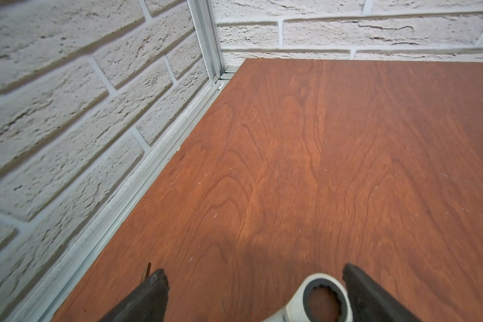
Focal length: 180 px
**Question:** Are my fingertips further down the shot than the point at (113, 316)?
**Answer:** No

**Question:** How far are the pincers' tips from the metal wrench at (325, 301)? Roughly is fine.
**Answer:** Around 7 cm

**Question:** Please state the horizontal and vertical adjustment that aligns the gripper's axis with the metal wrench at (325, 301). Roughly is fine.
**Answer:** 5 cm right, 5 cm down

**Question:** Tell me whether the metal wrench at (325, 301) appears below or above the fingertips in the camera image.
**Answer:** Below

